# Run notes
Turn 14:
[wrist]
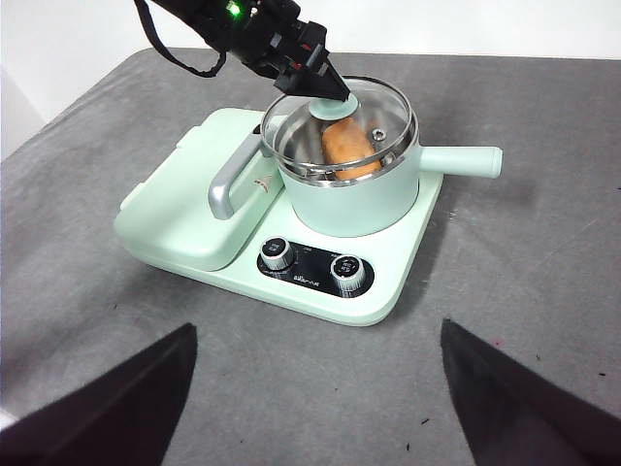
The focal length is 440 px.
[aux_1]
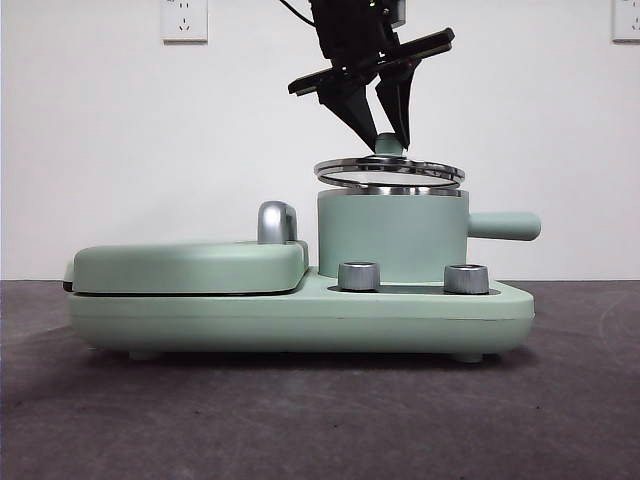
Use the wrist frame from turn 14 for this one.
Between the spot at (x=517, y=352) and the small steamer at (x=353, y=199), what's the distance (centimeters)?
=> 21
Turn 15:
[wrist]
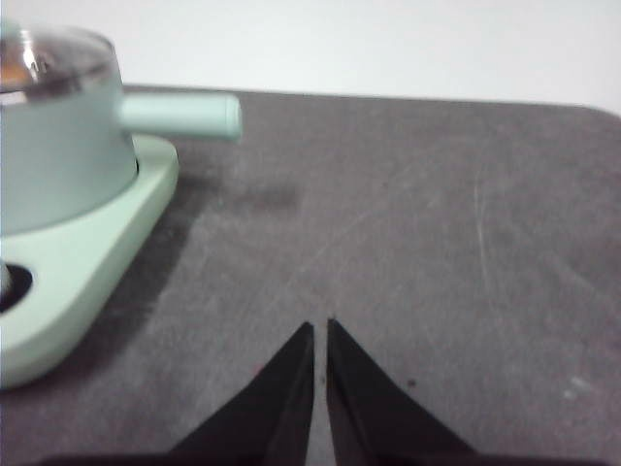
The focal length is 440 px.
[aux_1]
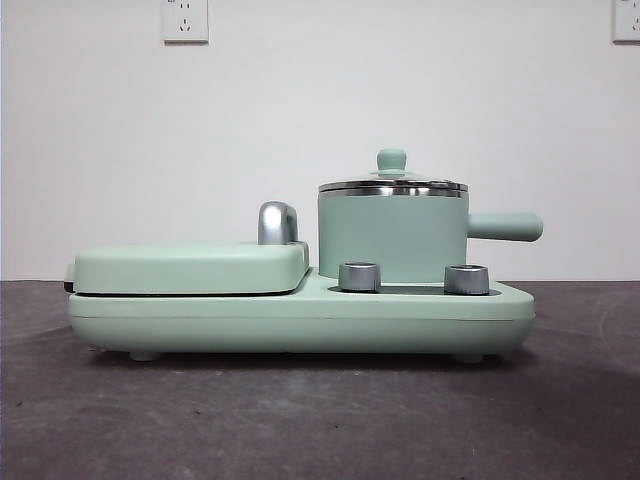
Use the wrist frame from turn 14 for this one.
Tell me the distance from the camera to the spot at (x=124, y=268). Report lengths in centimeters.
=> 59
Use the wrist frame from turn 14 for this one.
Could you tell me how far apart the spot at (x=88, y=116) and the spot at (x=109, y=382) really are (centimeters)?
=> 94
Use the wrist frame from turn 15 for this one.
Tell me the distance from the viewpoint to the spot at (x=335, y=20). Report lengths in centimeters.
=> 64
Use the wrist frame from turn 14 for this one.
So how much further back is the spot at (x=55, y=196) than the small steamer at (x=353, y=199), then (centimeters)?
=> 30
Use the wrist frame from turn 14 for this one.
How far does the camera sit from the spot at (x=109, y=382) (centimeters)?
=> 9
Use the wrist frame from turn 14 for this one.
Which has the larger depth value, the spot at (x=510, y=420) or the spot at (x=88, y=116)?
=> spot at (x=88, y=116)
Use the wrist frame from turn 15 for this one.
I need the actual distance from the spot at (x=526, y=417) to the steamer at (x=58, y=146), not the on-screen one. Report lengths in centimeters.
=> 31
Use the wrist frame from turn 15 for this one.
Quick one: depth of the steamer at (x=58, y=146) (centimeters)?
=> 26
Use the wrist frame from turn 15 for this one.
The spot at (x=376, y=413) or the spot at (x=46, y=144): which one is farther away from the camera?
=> spot at (x=46, y=144)
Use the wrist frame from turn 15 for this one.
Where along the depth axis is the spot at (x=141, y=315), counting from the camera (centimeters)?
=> 29
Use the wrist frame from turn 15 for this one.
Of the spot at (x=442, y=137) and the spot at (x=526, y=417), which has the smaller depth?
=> spot at (x=526, y=417)
